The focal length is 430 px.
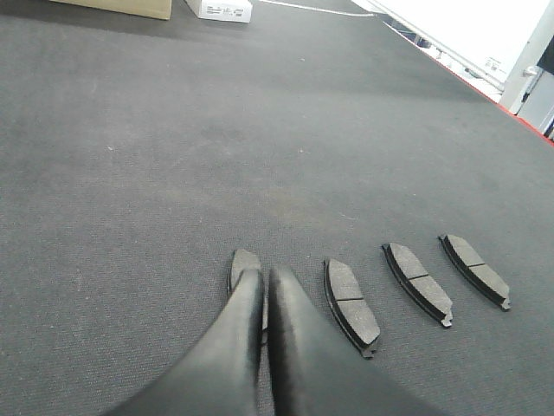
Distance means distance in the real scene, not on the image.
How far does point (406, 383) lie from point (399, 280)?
0.403 feet

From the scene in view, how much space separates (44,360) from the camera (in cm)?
32.5

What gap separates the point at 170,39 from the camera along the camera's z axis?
0.912 meters

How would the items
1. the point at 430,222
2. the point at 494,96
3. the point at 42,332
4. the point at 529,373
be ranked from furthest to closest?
1. the point at 494,96
2. the point at 430,222
3. the point at 529,373
4. the point at 42,332

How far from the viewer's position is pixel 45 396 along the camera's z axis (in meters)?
0.306

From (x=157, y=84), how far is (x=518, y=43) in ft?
2.908

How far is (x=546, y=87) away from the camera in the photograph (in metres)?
1.016

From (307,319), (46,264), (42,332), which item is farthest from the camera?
(46,264)

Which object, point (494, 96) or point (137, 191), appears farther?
point (494, 96)

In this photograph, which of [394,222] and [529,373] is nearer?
[529,373]

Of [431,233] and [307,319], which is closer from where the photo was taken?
[307,319]

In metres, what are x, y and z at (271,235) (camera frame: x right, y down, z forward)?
(0.006, 0.052, 0.493)

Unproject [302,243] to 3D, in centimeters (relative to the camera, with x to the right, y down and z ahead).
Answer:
(4.2, 6.2, 49.3)

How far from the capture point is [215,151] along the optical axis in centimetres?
60.8

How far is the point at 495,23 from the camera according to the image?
1122 millimetres

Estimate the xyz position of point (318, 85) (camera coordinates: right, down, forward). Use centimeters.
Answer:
(10.9, -21.9, 89.6)

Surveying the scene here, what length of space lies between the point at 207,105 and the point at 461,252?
0.444 m

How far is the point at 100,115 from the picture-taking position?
0.613 m

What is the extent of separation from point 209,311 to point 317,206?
0.725 feet

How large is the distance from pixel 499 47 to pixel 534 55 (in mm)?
106

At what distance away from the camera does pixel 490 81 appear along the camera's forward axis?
1128mm

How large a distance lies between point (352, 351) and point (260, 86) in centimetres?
78.1

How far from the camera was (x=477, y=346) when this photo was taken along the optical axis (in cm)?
43.3
